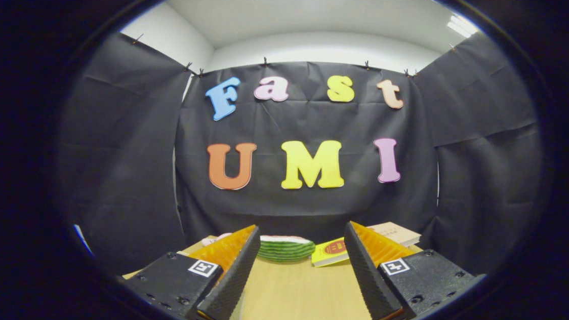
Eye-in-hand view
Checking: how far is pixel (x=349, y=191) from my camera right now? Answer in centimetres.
approximately 85.3 centimetres
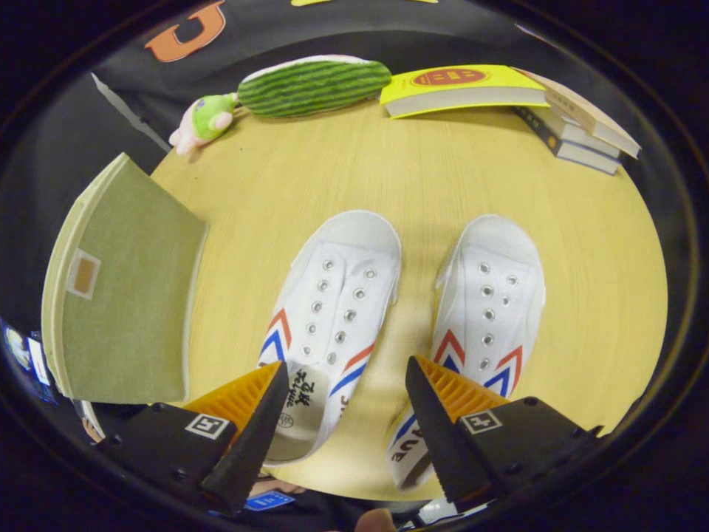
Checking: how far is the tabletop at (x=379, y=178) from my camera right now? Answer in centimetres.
approximately 24.5 centimetres
